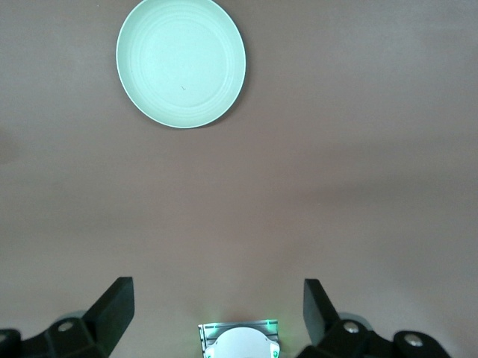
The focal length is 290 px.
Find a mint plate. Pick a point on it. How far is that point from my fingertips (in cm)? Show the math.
Where the fingertips would meet: at (221, 285), depth ~ 16.4 cm
Mint plate: at (181, 61), depth ~ 52.4 cm
Forward = object depth - fingertip depth = 52.4 - 16.4 = 36.0 cm
Right of the fingertips ~ -9.8 cm
Down from the fingertips ~ -27.6 cm
Distance = sqrt(forward**2 + right**2 + down**2) = sqrt(36.0**2 + (-9.8)**2 + (-27.6)**2) = 46.4 cm
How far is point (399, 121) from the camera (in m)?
0.564
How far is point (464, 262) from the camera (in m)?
0.665
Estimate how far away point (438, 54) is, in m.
0.527
